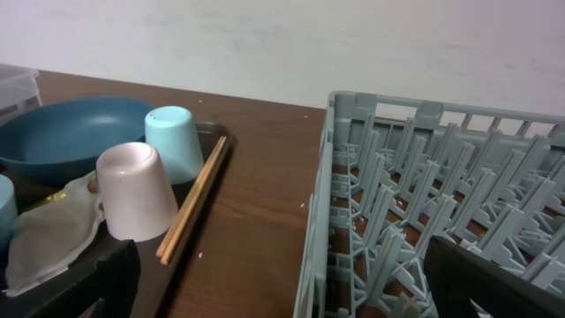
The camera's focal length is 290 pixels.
Which way, and how far, should the hand shift sideways to be centered on the crumpled napkin at (48,234), in centimetres?
=> Left: 22.6 centimetres
Compute the distance along the gripper's forward axis from the finger tips to the crumpled napkin at (48,234). Measure in centimetres.
=> 14.6 centimetres
